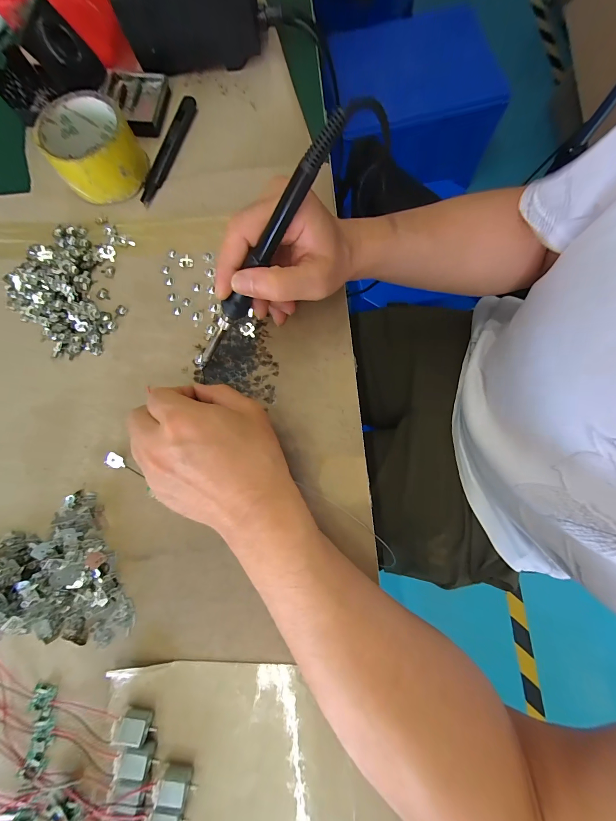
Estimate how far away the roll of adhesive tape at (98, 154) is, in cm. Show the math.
Edge pixels: (61, 96), (125, 201)
True size ≈ 12.6 cm
Apparent size = √((125 - 61)² + (201 - 96)²) = 123 px
Focal length ≈ 310 px
Depth = focal length · true size / apparent size = 310 · 12.6 / 123 = 31.8 cm
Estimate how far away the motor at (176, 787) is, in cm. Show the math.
Edge pixels: (182, 761), (168, 812)
True size ≈ 3.8 cm
Apparent size = √((182 - 168)² + (812 - 761)²) = 53 px
Depth = focal length · true size / apparent size = 310 · 3.8 / 53 = 22.2 cm
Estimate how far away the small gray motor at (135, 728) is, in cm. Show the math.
Edge pixels: (113, 729), (152, 729)
True size ≈ 2.9 cm
Apparent size = 152 - 113 = 39 px
Depth = focal length · true size / apparent size = 310 · 2.9 / 39 = 23.1 cm
